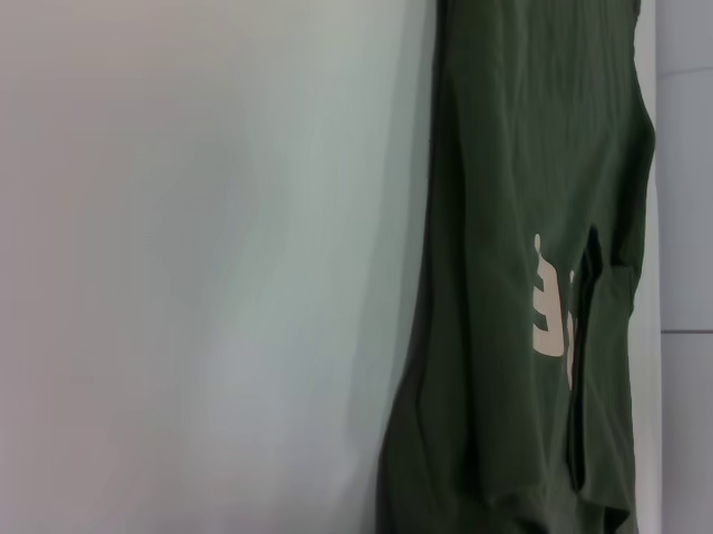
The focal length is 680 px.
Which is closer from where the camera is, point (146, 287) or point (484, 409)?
point (146, 287)

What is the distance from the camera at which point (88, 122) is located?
4.27 inches

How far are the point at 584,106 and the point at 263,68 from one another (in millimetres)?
376

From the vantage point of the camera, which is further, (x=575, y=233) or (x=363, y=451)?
(x=575, y=233)

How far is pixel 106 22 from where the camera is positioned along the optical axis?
0.113 meters

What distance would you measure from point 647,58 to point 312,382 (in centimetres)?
88.1

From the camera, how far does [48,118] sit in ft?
0.335

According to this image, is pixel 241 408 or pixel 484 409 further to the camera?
pixel 484 409

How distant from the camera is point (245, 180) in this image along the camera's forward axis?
0.469ft

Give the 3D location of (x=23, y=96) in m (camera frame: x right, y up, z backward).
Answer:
(-0.047, 0.025, -0.099)

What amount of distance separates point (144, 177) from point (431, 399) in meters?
0.111

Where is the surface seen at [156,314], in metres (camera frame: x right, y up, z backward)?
(-0.034, -0.007, -0.119)

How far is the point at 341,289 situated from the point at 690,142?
94.5 cm

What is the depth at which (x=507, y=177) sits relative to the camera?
216mm

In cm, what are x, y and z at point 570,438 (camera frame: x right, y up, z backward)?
(12.4, -9.4, -38.3)

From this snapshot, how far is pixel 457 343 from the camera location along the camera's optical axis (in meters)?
0.203

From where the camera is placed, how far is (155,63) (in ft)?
0.401

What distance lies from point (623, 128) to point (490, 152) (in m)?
0.471

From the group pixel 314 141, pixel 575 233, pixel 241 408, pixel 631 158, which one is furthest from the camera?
pixel 631 158

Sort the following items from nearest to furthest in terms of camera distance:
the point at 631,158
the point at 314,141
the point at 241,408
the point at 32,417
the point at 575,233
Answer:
the point at 32,417, the point at 241,408, the point at 314,141, the point at 575,233, the point at 631,158

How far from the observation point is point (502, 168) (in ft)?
0.707

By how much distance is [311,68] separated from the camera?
0.168m

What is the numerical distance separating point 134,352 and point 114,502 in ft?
0.078
